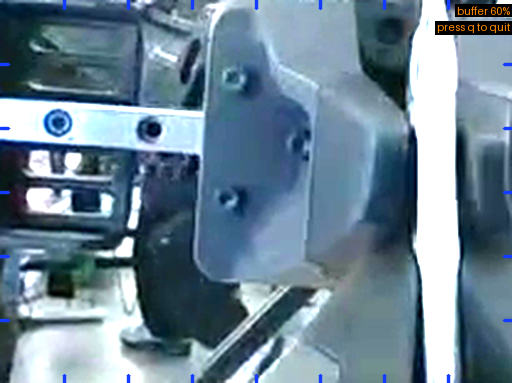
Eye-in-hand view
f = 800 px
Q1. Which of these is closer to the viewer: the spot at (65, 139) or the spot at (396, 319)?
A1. the spot at (396, 319)

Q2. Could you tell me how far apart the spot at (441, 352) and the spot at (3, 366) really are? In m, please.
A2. 0.623 m

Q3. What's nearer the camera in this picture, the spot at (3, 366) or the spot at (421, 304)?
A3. the spot at (421, 304)

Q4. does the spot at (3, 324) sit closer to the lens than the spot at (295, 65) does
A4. nope

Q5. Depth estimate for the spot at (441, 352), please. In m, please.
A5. 0.087 m

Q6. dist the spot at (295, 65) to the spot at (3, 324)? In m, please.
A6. 0.532 m

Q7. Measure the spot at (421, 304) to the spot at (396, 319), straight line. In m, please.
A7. 0.008 m

